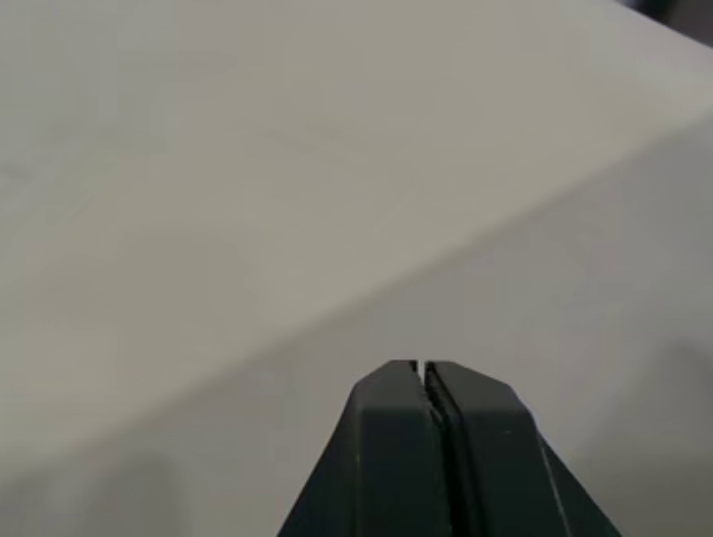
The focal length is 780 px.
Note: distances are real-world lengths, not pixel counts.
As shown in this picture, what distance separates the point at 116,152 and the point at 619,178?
0.261 metres

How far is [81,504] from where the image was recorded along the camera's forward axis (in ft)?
0.635

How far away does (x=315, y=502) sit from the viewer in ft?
0.220

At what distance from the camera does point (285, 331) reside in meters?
0.265

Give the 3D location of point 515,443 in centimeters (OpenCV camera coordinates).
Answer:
(1.5, 1.7, 7.2)

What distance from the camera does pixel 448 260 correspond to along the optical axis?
1.064ft

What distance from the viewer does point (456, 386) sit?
8.2 centimetres

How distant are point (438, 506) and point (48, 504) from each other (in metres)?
0.157

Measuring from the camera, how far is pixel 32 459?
7.90 inches

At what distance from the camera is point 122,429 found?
21.5 centimetres

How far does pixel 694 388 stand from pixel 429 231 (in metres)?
0.126

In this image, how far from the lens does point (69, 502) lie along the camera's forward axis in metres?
0.193

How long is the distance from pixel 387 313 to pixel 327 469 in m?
0.217

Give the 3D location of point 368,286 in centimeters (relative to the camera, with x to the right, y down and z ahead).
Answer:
(0.4, 0.7, 29.8)

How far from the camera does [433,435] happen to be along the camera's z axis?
7.4cm

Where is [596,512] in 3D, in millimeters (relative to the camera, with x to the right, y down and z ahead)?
(22, 22, 67)
